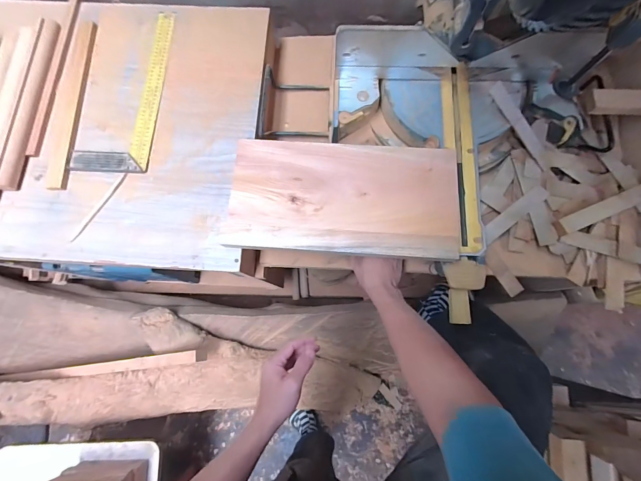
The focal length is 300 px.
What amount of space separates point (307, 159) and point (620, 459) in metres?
0.732

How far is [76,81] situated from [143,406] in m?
1.006

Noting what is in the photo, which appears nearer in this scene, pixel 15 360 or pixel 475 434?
pixel 475 434

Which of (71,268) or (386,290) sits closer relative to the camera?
(386,290)

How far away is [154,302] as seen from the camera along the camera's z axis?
1150 mm

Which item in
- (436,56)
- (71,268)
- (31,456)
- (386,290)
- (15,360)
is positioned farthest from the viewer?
(15,360)

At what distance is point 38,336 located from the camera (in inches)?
44.38

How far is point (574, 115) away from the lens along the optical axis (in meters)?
0.634

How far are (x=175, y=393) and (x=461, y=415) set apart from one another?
1.046 meters

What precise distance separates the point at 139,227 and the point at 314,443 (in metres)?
0.787

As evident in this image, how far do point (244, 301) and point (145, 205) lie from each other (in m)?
0.871

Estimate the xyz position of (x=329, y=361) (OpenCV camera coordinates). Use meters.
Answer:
(0.032, 0.442, 1.107)

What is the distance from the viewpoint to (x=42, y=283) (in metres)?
1.033

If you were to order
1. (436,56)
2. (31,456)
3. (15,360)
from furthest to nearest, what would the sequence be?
(15,360), (31,456), (436,56)

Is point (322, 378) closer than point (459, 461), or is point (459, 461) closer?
point (459, 461)

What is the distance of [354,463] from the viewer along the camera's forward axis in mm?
1291

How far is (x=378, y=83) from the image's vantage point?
0.664 m

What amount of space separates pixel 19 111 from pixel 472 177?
954mm

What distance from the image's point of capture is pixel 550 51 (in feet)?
2.063

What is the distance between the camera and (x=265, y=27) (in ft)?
2.296

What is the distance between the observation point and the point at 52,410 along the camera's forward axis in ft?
3.463

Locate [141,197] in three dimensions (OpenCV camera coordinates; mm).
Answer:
(-362, -87, 612)

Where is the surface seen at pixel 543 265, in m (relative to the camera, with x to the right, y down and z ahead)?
(0.478, 0.055, 0.649)
